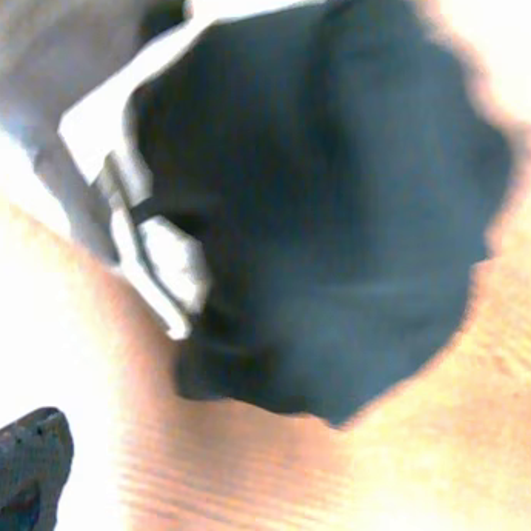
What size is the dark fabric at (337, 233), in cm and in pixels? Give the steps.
Physical span ≈ 17.6 cm
Endpoints: (294, 9), (369, 400)
Span in pixels = sqrt((369 - 294)^2 + (400 - 9)^2) = 398 px
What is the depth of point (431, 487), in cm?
45.2
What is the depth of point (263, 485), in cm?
36.6
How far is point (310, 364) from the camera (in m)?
0.216
